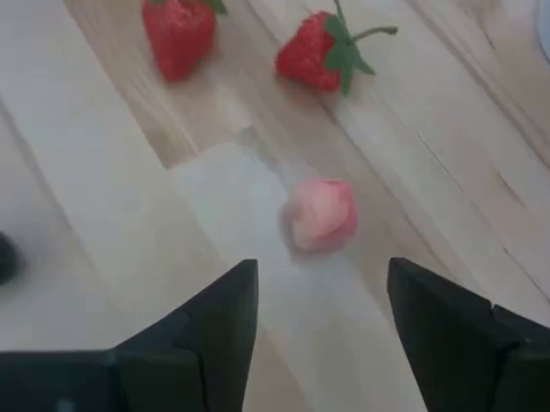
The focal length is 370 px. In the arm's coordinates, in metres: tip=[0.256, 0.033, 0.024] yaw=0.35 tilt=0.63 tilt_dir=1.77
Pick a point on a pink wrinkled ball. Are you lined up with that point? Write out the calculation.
Pink wrinkled ball: pixel (322, 205)
Going straight down, the gripper lands at: (301, 282)
Offset right in the picture: about 0.005 m
Offset up in the picture: about 0.027 m
Picture right, in the arm's axes = (cos(yaw), sin(yaw)) = (cos(0.35), sin(0.35)) = (0.939, 0.343)
Picture up, in the arm's axes = (-sin(yaw), cos(yaw)) = (-0.343, 0.939)
Move = offset right * picture right + offset up * picture up = 0.005 * (0.939, 0.343) + 0.027 * (-0.343, 0.939) = (-0.005, 0.027) m
New position = tip + move = (0.256, 0.033) + (-0.005, 0.027) = (0.251, 0.060) m
Length of the move = sqrt((-0.005)^2 + 0.027^2) = 0.027 m
Lined up (within 0.02 m)? 0.027 >= 0.02, so no
